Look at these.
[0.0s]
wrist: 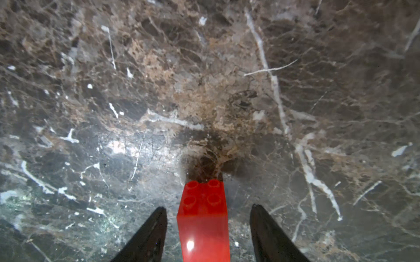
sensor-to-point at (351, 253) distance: 14.0 cm
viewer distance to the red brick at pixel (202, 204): 9.6 cm
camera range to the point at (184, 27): 9.3 cm
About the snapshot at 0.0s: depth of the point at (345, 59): 9.7 cm
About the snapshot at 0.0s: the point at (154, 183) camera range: 12.1 cm
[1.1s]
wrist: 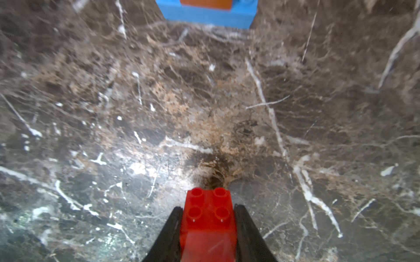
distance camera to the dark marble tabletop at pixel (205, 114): 12.3 cm
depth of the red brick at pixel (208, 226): 8.1 cm
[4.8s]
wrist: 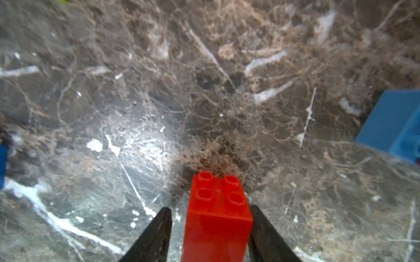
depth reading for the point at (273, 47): 8.1 cm
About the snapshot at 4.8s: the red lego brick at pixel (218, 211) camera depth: 7.3 cm
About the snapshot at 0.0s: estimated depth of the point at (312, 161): 11.6 cm
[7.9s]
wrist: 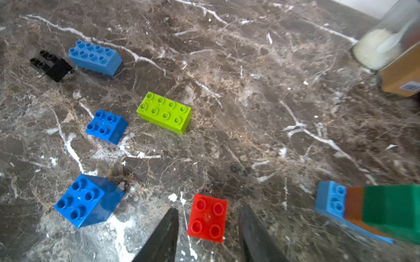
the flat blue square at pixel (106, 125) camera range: 18.1 cm
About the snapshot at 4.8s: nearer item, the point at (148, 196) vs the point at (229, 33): the point at (229, 33)
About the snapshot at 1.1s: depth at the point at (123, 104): 12.3 cm
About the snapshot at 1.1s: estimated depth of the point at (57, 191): 13.7 cm
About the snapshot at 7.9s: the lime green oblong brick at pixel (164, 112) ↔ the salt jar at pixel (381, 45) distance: 34.0 cm
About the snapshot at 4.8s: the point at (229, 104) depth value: 8.8 cm
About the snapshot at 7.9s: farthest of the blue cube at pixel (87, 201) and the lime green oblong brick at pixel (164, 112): the lime green oblong brick
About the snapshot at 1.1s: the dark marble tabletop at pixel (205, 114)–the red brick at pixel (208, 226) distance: 7.5 cm
